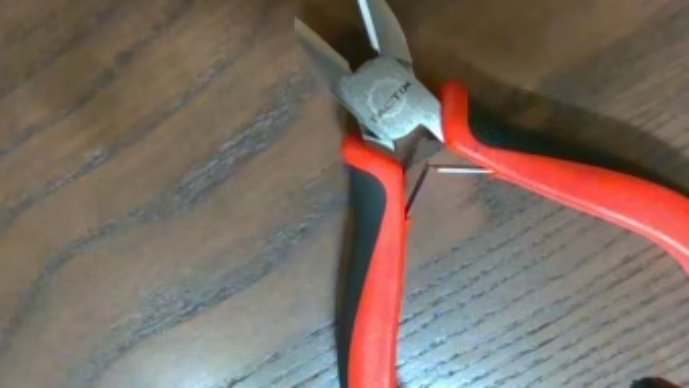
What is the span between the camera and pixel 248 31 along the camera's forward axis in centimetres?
12.6

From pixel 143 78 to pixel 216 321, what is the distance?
54mm

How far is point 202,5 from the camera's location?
4.92 inches

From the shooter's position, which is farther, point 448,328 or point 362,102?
point 448,328

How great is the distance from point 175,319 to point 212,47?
59 mm

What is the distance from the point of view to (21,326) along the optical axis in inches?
5.57

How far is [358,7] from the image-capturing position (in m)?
0.13

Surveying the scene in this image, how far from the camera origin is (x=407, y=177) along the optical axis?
13.4cm

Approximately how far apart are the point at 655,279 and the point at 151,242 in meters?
0.11

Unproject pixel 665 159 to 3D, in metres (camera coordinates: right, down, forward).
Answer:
(0.063, -0.007, 0.135)

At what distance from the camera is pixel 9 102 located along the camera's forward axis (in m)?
0.13

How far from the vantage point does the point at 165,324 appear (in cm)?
14.2

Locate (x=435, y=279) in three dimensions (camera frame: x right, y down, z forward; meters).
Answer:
(0.019, 0.018, 0.141)

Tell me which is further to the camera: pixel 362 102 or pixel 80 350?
pixel 80 350

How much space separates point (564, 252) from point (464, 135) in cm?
3.8

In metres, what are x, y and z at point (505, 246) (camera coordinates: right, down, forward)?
(0.033, 0.011, 0.139)

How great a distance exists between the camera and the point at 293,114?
0.13 meters

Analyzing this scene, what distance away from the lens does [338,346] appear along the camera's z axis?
14.4cm

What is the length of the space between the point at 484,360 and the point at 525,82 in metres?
0.06

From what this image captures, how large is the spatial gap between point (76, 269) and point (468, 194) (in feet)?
0.28
